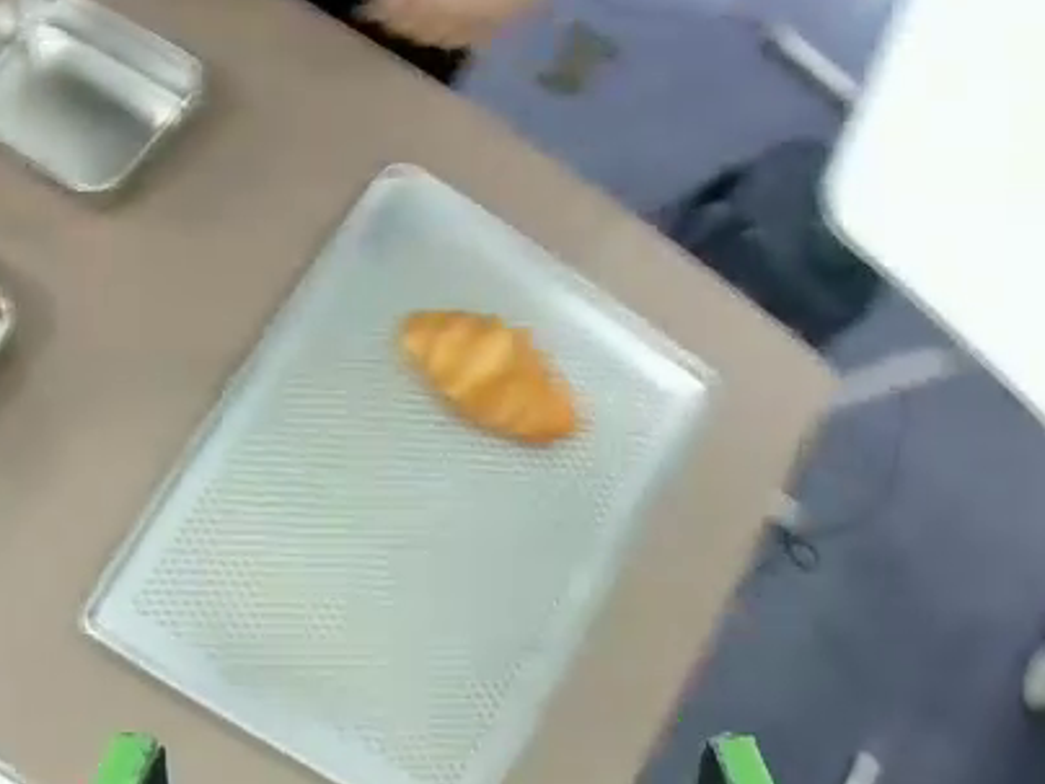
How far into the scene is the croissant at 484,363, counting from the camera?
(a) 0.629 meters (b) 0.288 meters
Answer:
a
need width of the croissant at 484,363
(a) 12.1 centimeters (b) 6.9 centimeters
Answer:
b
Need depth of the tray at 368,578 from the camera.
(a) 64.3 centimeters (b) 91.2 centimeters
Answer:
a
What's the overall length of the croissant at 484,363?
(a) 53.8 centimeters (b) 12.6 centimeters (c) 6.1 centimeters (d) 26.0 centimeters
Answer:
b
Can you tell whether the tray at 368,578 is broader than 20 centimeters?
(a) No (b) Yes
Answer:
b
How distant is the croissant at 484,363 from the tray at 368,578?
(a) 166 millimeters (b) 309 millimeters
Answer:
a
